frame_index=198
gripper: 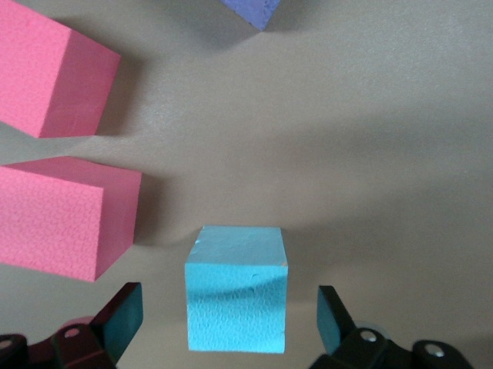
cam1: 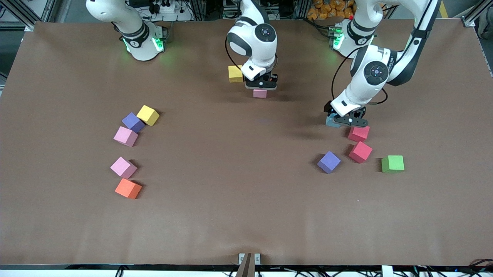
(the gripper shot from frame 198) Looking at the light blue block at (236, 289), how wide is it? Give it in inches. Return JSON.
{"result_in": 2.3}
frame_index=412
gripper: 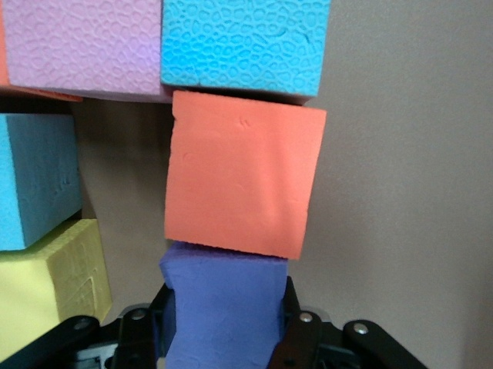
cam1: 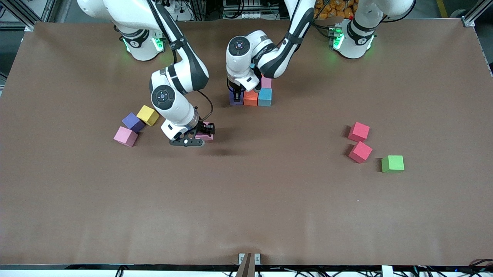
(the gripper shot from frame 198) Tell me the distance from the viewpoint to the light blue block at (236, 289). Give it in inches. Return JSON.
{"result_in": 6.7}
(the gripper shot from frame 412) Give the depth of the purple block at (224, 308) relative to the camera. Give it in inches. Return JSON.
{"result_in": 5.4}
